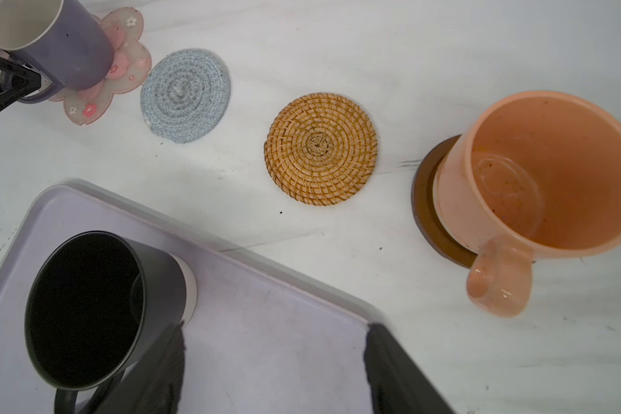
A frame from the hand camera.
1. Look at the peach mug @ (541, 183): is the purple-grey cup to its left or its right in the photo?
Left.
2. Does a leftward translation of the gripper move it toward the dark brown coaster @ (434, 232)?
No.
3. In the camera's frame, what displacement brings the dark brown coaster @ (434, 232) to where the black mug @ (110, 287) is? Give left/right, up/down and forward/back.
27.1 centimetres left / 4.5 centimetres down / 0.8 centimetres forward.
